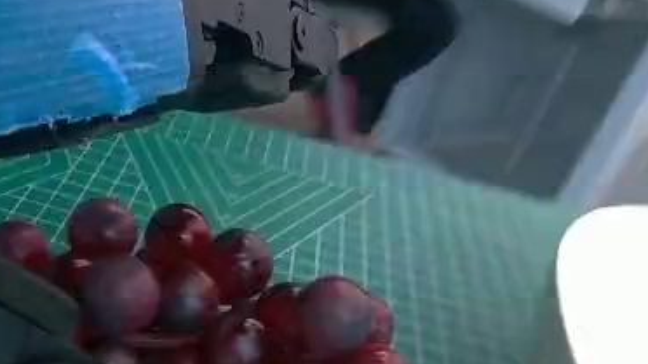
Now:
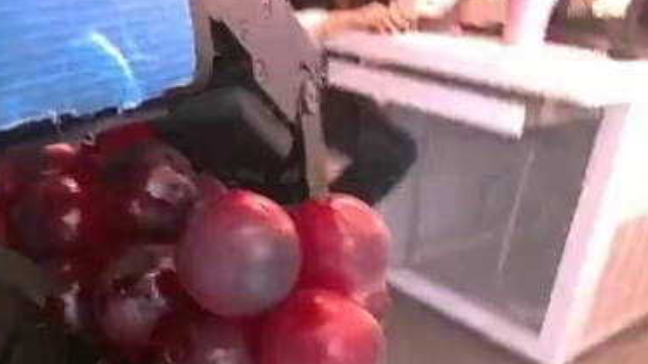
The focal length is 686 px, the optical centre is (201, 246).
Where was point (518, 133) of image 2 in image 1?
[573, 21]
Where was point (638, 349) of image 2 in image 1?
hidden
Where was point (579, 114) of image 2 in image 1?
[640, 11]
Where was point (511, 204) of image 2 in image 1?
[543, 97]
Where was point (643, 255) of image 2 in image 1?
out of view
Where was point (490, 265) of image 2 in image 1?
[505, 156]
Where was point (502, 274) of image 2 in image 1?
[515, 167]
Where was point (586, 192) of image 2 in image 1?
[623, 96]
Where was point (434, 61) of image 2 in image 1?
out of view
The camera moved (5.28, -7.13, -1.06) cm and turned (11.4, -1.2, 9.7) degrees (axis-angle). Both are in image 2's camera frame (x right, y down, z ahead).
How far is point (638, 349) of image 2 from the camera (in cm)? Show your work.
Match in image 1: hidden, so can't triangulate
Depth: about 194.0 cm
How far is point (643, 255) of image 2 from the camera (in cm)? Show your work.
Match in image 1: out of view, so can't triangulate
Depth: about 190.1 cm
